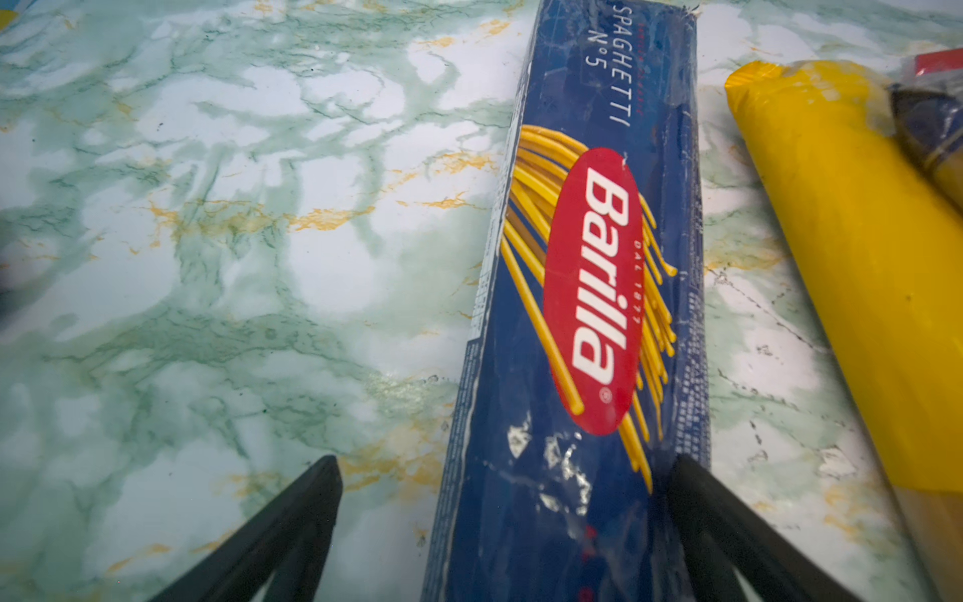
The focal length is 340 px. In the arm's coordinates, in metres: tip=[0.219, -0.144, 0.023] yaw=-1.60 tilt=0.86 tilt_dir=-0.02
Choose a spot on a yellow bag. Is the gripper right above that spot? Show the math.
Yellow bag: at (870, 227)
Where the gripper would land: (499, 473)
Gap right in the picture ≈ 0.122 m
Gap up in the picture ≈ 0.067 m
Picture right, in the arm's axes = (cos(yaw), sin(yaw)) = (cos(-1.60), sin(-1.60)) = (-0.029, -1.000)
Picture up, in the arm's axes = (-sin(yaw), cos(yaw)) = (1.000, -0.029)
Move = gap right × picture right + gap up × picture up = 0.122 × (-0.029, -1.000) + 0.067 × (1.000, -0.029) = (0.063, -0.124) m
Target = tip + move = (0.219, -0.144) + (0.063, -0.124) = (0.282, -0.268) m
Length of the move = √(0.063² + (-0.124)²) = 0.139 m
Lined up (within 0.02 m)? 0.139 ≥ 0.02, so no
